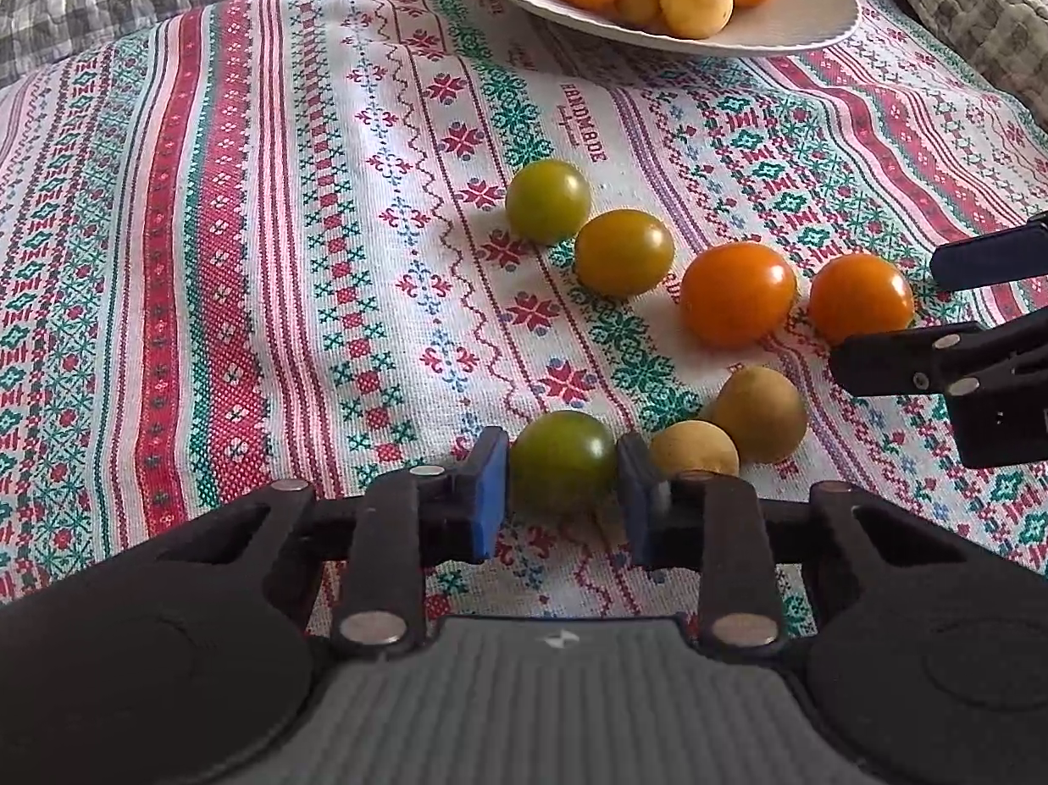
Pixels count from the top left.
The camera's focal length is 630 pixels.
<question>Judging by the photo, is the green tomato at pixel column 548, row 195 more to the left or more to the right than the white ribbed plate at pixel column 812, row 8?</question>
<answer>left</answer>
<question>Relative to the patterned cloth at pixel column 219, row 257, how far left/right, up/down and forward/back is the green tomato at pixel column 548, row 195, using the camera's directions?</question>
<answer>11.1 centimeters right, 2.0 centimeters up, 1.3 centimeters forward</answer>
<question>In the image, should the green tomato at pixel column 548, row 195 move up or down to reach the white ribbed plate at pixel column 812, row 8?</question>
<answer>up</answer>
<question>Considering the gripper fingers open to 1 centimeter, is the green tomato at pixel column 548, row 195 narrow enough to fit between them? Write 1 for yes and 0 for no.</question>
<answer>0</answer>
